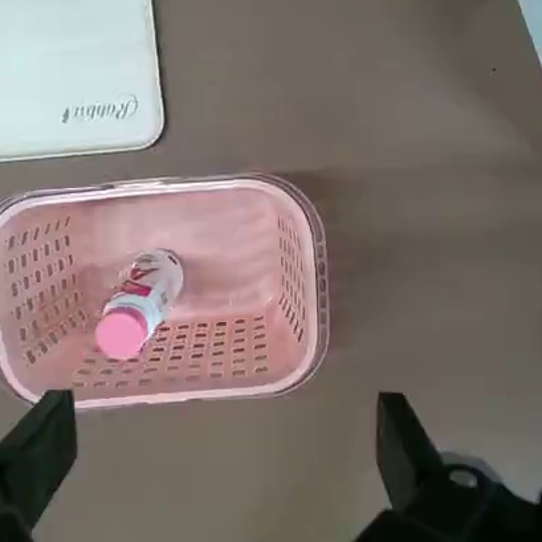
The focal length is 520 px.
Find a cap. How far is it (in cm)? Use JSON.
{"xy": [123, 327], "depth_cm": 41.2}
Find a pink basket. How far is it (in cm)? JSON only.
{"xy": [244, 334], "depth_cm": 56.3}
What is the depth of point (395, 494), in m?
0.118
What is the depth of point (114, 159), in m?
0.589
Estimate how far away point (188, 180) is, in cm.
43.1
